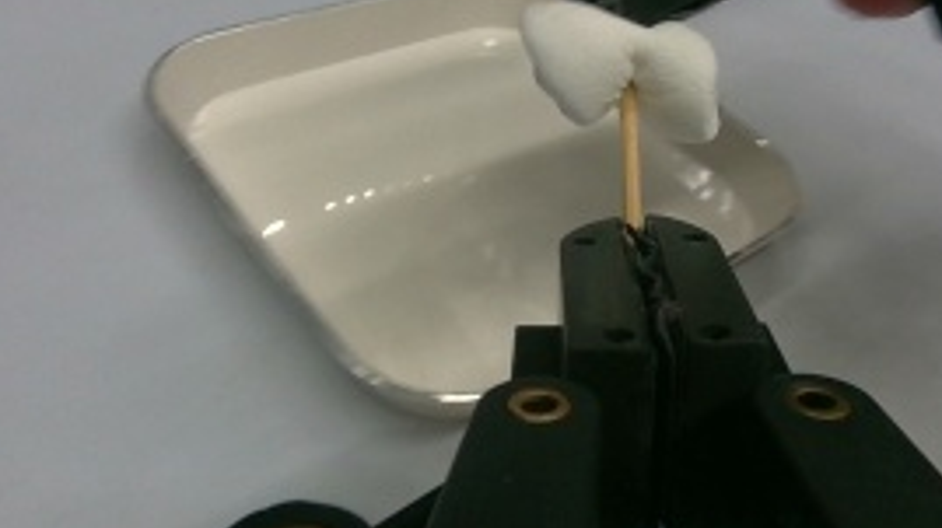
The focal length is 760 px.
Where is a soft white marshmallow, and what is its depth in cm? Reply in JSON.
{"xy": [593, 54], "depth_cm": 12.8}
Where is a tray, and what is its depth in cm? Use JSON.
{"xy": [397, 162], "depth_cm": 22.8}
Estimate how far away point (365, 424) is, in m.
0.17
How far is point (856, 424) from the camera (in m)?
0.07
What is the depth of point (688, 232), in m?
0.10
